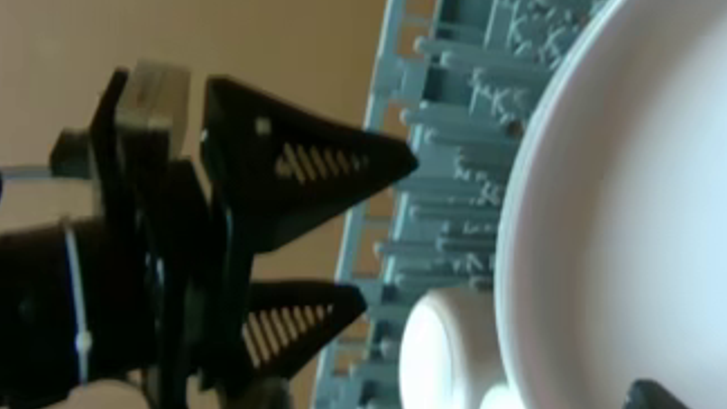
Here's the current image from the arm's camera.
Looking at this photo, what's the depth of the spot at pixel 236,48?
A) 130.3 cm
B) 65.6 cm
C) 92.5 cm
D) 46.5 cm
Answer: B
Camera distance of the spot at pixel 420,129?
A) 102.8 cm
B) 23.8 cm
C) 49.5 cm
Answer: C
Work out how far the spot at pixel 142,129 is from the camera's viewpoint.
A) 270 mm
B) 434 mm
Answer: A
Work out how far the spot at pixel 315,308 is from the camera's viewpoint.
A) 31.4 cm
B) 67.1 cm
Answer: A
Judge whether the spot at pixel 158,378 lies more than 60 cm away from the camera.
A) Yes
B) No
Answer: B
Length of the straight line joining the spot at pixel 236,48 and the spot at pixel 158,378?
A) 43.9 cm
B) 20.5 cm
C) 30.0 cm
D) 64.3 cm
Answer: A
